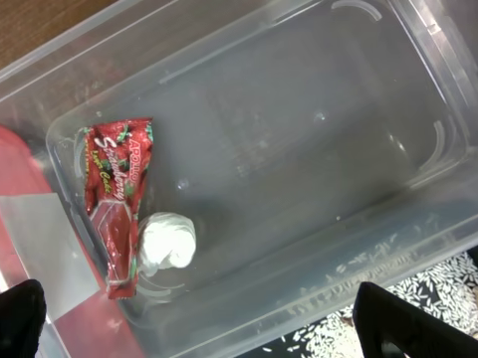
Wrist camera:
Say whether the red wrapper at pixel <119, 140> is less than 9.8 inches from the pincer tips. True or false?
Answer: true
